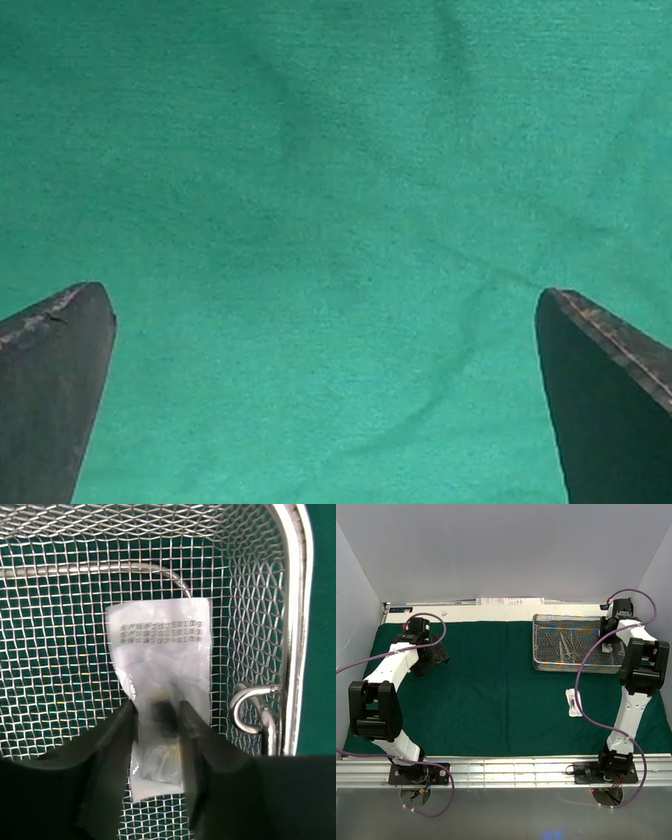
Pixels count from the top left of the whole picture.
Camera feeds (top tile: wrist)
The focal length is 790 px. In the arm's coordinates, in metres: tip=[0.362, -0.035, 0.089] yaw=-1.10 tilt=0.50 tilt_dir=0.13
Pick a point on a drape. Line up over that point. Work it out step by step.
Drape: at (324, 31)
Spot straight below the gripper: (283, 169)
Gap right in the picture: about 0.011 m
Gap up in the picture: about 0.038 m
Picture right, in the arm's axes = (cos(yaw), sin(yaw)) = (cos(-1.10), sin(-1.10)) = (0.454, -0.891)
Picture up, in the arm's axes = (-sin(yaw), cos(yaw)) = (0.891, 0.454)
Move = gap right * picture right + gap up * picture up = 0.011 * (0.454, -0.891) + 0.038 * (0.891, 0.454) = (0.039, 0.007) m
Goal = tip + move = (0.362, -0.035) + (0.039, 0.007) = (0.401, -0.028) m
Length of the move = sqrt(0.039^2 + 0.007^2) = 0.040 m
Already lined up (within 0.02 m)? 0.040 >= 0.02, so no
